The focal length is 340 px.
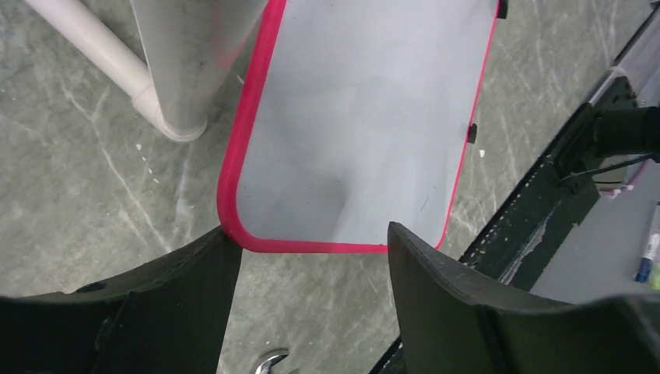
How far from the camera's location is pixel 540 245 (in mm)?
457

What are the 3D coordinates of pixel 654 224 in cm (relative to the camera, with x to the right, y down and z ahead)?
(55.1, 5.9, 56.4)

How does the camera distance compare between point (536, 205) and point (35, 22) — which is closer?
point (35, 22)

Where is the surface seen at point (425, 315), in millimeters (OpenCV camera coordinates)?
(26, 34, 90)

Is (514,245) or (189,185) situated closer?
(189,185)

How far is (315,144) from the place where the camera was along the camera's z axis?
160 mm

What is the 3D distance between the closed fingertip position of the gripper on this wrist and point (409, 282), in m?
0.06

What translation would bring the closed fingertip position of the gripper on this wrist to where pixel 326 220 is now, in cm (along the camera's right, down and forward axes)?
(0.5, -0.1, 2.6)

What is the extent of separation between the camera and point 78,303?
2.10 inches

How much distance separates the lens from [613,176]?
51.2 cm

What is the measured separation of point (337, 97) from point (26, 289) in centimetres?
26.7

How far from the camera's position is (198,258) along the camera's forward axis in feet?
0.32

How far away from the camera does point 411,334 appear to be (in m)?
0.10

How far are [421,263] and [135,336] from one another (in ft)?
0.23

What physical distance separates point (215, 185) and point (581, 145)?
49.0 cm

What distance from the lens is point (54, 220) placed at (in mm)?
248

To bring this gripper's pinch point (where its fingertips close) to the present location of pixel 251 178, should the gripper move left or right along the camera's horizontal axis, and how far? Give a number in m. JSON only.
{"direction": "left", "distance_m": 0.024}

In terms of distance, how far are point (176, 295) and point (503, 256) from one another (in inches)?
17.37

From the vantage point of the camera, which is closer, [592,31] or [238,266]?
[238,266]

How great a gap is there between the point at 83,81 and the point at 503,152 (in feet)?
1.45

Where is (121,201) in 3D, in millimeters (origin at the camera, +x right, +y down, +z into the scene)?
(-164, 10, 264)

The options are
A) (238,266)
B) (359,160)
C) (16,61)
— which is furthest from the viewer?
(16,61)

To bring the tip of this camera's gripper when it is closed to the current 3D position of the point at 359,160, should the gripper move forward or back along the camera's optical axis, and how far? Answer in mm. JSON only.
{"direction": "forward", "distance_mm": 43}

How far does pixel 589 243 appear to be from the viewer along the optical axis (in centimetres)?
50.3

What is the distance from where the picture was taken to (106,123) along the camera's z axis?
0.26m

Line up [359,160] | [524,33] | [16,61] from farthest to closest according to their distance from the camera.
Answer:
1. [524,33]
2. [16,61]
3. [359,160]

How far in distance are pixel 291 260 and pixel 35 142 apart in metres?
0.22
